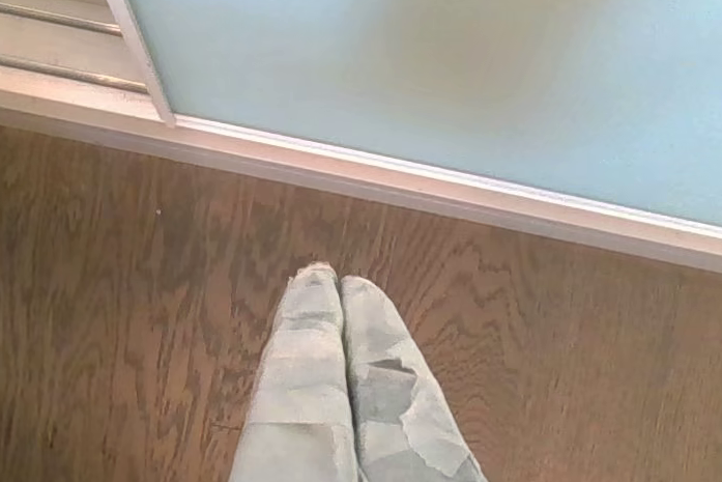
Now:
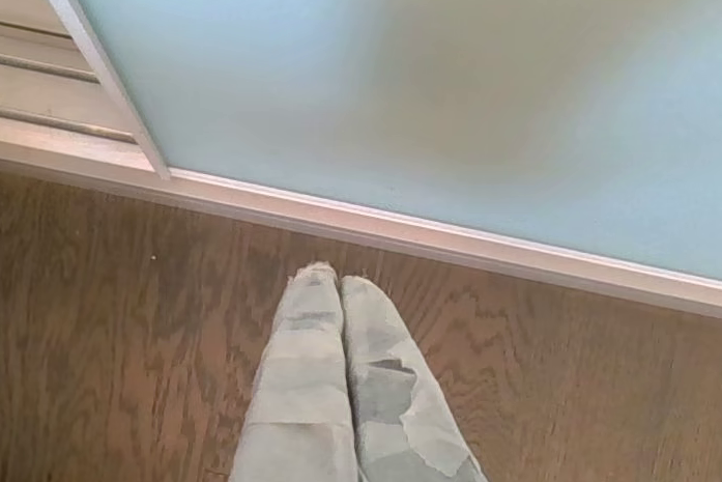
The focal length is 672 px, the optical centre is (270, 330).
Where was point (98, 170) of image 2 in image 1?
[104, 120]
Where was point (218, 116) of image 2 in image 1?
[225, 46]
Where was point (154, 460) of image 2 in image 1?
[159, 413]
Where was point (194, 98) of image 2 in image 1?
[202, 24]
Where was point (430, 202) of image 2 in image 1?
[435, 144]
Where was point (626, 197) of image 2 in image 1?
[631, 127]
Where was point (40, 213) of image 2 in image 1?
[46, 167]
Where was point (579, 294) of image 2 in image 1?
[583, 249]
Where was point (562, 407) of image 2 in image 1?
[566, 361]
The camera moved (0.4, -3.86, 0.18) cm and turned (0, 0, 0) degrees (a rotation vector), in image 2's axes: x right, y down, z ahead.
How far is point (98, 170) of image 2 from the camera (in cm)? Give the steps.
In image 1: (104, 120)
Lens distortion: small
Corrected for the turn = (104, 120) rotated by (0, 0, 0) degrees = (104, 120)
Parallax in y = 120 - 170 = -50 px
Pixels from centre = 120 - 330 = -210 px
Depth = (focal length * move down - pixels from centre * move ahead) / parallax = (672 * (-3.86) - (-210) * 0.18) / (-50) = (-2593.92 - (-37.8)) / (-50) = -2556.12 / (-50) = 51.1 cm
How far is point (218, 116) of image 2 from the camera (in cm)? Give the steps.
In image 1: (225, 46)
Lens distortion: small
Corrected for the turn = (225, 46) rotated by (0, 0, 0) degrees = (225, 46)
Parallax in y = 46 - 116 = -70 px
Pixels from centre = 46 - 330 = -284 px
Depth = (focal length * move down - pixels from centre * move ahead) / parallax = (672 * (-3.86) - (-284) * 0.18) / (-70) = (-2593.92 - (-51.12)) / (-70) = -2542.8 / (-70) = 36.3 cm
